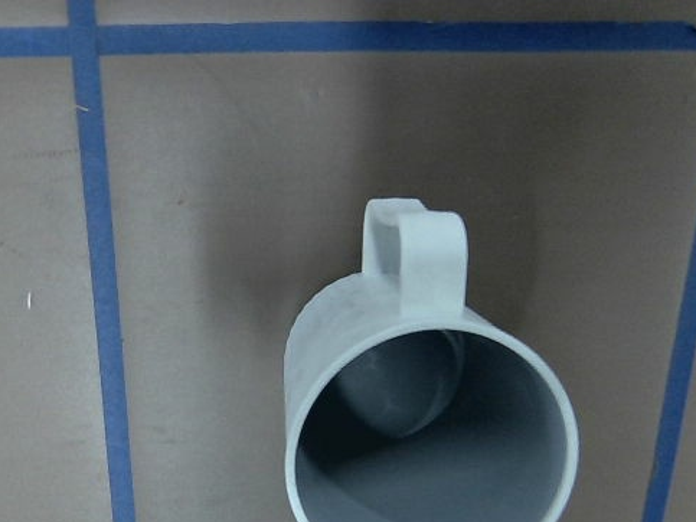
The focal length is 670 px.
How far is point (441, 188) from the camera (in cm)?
25.6
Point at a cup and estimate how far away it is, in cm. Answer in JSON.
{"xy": [434, 440], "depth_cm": 27.2}
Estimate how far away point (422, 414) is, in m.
0.283
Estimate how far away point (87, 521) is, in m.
0.300
